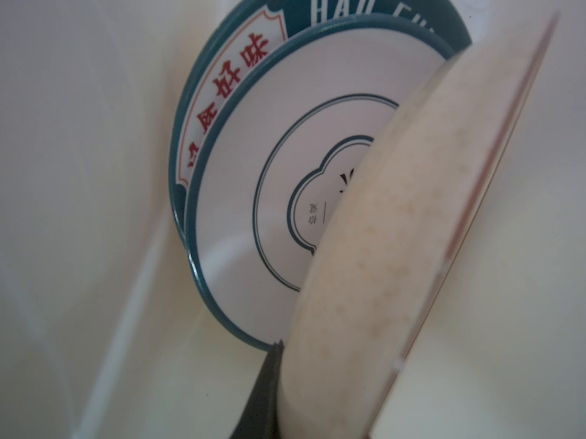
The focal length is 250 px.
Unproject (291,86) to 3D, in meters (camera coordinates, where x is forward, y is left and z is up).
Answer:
(0.096, 0.000, 0.049)

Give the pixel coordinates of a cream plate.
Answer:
(388,247)

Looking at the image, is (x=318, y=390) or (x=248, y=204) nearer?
(x=318, y=390)

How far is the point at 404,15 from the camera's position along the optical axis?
3.48 inches

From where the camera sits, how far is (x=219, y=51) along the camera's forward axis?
83mm

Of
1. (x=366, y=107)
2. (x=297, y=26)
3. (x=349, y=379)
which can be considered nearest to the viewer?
(x=349, y=379)

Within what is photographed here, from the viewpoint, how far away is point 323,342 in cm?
6.1

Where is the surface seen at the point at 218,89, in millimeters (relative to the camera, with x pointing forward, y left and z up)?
(88, 26, 43)

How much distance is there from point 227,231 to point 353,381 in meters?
0.075

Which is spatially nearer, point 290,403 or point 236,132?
point 290,403

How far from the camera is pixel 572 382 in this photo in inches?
4.48

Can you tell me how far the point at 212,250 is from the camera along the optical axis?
0.109 m

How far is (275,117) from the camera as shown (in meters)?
0.101

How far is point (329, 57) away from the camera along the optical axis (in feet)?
0.308

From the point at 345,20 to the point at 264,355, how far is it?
17.2 centimetres

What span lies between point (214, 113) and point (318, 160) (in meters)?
0.049

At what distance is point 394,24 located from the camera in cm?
9.0

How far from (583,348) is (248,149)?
17.6 centimetres
